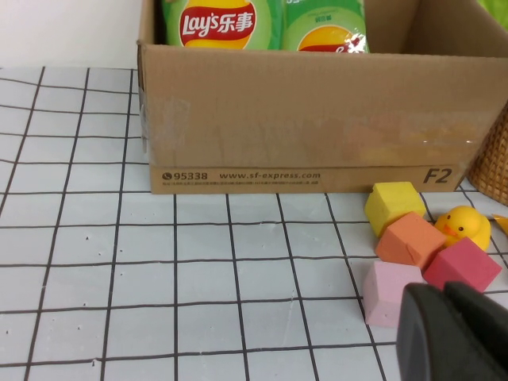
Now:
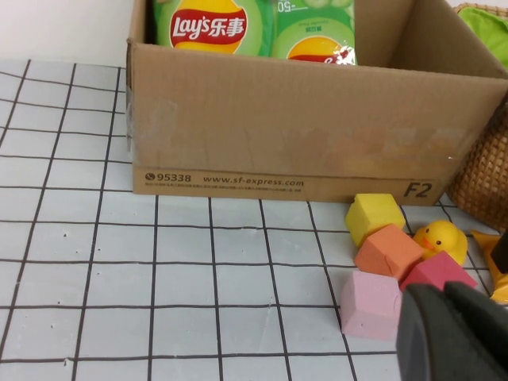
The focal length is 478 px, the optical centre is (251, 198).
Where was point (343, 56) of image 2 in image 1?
[354, 44]
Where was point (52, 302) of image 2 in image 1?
[78, 304]
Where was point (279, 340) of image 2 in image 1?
[303, 333]
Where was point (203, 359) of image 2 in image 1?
[228, 354]
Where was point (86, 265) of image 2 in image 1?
[109, 266]
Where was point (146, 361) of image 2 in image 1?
[172, 359]
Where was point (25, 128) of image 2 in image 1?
[43, 134]
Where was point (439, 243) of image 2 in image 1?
[461, 229]
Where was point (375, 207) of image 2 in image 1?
[394, 196]
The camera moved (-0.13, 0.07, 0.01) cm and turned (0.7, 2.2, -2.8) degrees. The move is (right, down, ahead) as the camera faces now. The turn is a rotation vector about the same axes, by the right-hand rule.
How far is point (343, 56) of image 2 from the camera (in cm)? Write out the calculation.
Same point in image 1: (354, 44)
Lens distortion: small
Corrected for the turn = (354, 44) rotated by (-0.7, -2.2, 2.8) degrees = (342, 56)
Disparity in x = 342 - 343 = -1 px, too small to triangulate
Estimated depth ≈ 42.4 cm
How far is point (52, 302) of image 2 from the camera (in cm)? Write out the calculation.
Same point in image 1: (78, 304)
Lens distortion: small
Corrected for the turn = (78, 304) rotated by (-0.7, -2.2, 2.8) degrees = (51, 303)
Disparity in x = 51 - 52 = -1 px, too small to triangulate
Estimated depth ≈ 36.1 cm
